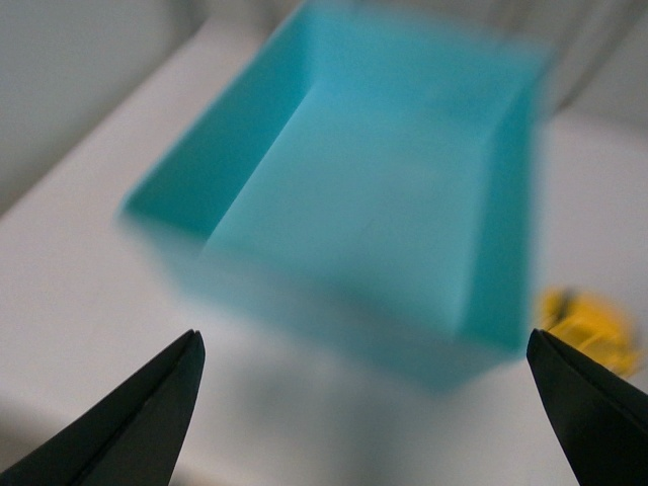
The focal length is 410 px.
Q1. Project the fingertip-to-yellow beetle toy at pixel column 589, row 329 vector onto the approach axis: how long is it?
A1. Around 14.1 centimetres

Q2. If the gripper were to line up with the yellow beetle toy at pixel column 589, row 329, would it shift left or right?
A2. Right

